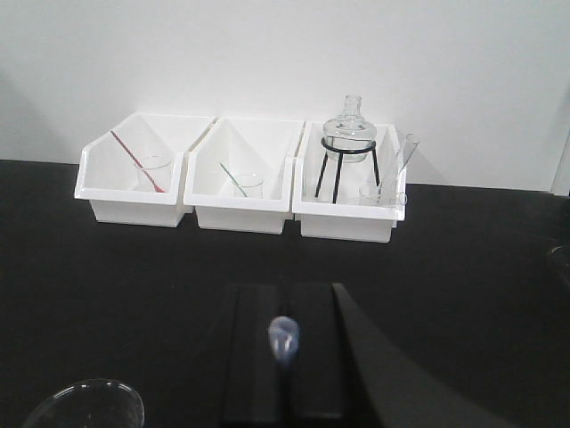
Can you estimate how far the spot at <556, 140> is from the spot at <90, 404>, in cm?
Estimated: 76.2 centimetres.
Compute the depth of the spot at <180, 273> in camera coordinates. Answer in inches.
That's 22.2 inches.
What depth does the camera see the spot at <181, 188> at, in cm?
Estimated at 62.8 centimetres.
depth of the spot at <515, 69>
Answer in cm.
69.0 centimetres from the camera.
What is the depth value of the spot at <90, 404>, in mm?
Close to 303 millimetres.
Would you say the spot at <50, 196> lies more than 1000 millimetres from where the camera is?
nope
